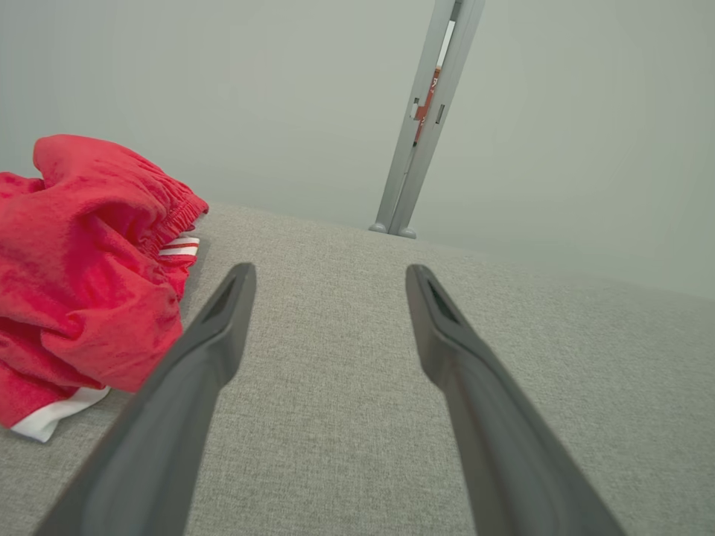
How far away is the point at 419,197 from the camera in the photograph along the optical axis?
0.78 m

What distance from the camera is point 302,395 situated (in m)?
0.23

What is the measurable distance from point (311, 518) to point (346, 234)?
0.31 meters

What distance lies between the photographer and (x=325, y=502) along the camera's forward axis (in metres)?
0.19

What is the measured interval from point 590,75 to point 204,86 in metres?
0.69

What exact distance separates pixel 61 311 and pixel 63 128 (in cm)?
70.1

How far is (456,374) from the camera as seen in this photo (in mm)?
76

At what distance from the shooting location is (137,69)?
60.0cm

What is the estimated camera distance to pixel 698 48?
0.65 metres

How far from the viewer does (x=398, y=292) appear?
347 mm

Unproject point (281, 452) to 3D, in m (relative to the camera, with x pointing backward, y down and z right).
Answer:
(-0.199, 0.102, -0.042)

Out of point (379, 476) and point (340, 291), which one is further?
point (340, 291)

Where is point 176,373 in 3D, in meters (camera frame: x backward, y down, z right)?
(-0.066, 0.020, -0.034)

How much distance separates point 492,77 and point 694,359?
20.49 inches

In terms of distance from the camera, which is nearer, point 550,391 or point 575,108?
point 550,391

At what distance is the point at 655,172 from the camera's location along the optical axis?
771 millimetres

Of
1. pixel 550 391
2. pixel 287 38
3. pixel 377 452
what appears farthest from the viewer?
pixel 287 38

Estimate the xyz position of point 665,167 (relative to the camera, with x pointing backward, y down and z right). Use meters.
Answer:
(-0.767, -0.202, 0.618)

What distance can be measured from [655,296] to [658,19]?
49.0cm

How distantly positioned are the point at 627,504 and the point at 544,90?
0.67m

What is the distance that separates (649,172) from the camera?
2.526 ft

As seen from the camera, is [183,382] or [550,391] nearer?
[183,382]

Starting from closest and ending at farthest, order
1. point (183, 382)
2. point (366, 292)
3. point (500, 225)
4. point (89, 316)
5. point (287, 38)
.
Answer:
point (183, 382) < point (89, 316) < point (366, 292) < point (287, 38) < point (500, 225)
